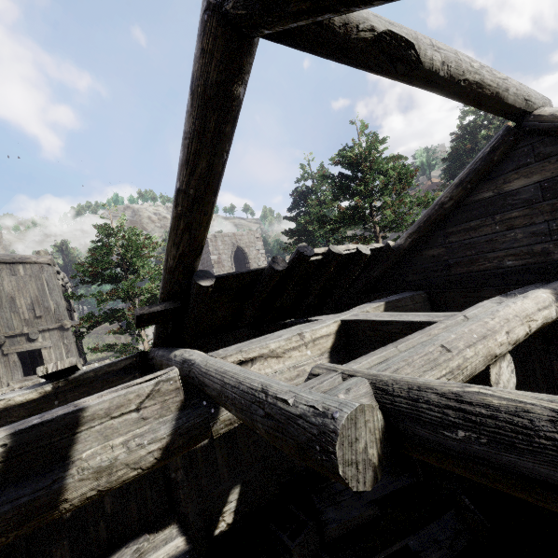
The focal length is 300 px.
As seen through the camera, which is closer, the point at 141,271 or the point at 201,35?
the point at 201,35

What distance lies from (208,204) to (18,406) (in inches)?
161

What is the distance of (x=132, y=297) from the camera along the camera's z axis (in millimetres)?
14198

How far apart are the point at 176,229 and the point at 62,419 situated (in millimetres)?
2128

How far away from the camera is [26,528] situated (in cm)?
238

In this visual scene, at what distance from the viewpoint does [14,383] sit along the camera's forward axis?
10.4 m

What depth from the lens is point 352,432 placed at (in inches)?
59.6

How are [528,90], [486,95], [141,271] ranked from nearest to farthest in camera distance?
[486,95], [528,90], [141,271]

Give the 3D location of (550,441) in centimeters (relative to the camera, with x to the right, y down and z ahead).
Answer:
(100, 60, 112)

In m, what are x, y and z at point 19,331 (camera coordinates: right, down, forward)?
(-9.41, 1.91, 10.64)

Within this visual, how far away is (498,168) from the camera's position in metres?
4.93

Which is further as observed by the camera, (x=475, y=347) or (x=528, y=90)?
(x=528, y=90)

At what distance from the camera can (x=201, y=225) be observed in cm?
347

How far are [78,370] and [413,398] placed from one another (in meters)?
5.37

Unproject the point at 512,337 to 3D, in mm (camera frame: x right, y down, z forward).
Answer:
(2143, 536, 2780)

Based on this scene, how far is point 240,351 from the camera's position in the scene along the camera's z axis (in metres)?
3.56

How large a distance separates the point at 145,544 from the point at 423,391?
17.8ft

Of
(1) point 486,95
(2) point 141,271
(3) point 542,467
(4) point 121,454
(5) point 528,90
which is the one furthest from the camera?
(2) point 141,271

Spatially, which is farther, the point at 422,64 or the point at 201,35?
the point at 422,64

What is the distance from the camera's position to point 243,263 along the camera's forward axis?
115ft

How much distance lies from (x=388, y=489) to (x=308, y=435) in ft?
19.1

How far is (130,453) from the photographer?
2.77 meters

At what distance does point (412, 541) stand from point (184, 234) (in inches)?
241
